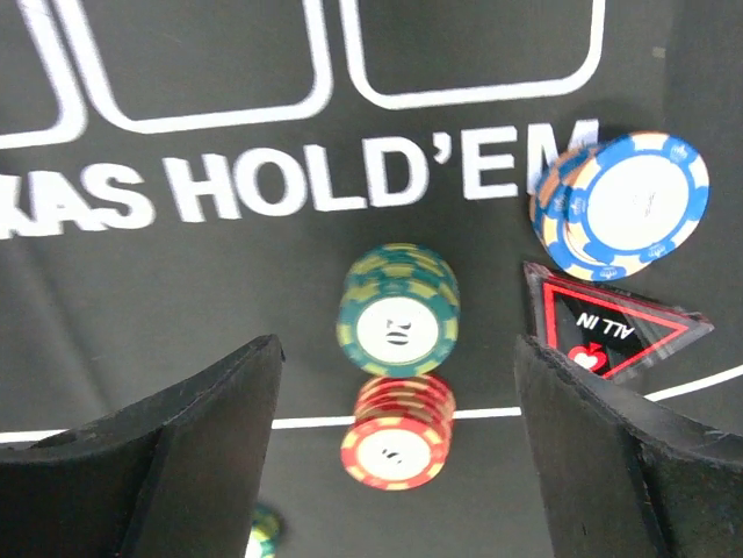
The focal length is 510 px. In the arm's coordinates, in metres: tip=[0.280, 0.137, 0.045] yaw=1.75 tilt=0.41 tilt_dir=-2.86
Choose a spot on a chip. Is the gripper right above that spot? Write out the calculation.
Chip: pixel (639, 188)
Where the gripper would land: (397, 334)
Gap right in the picture ≈ 0.068 m
Gap up in the picture ≈ 0.053 m
Picture right, in the arm's axes = (cos(yaw), sin(yaw)) = (cos(1.75), sin(1.75)) = (-0.178, 0.984)
Picture up, in the arm's axes = (-sin(yaw), cos(yaw)) = (-0.984, -0.178)
Move = gap right × picture right + gap up × picture up = 0.068 × (-0.178, 0.984) + 0.053 × (-0.984, -0.178) = (-0.064, 0.057) m
Target = tip + move = (0.280, 0.137) + (-0.064, 0.057) = (0.216, 0.194) m
Length of the move = √((-0.064)² + 0.057²) = 0.086 m
Lined up (within 0.02 m)? 0.086 ≥ 0.02, so no
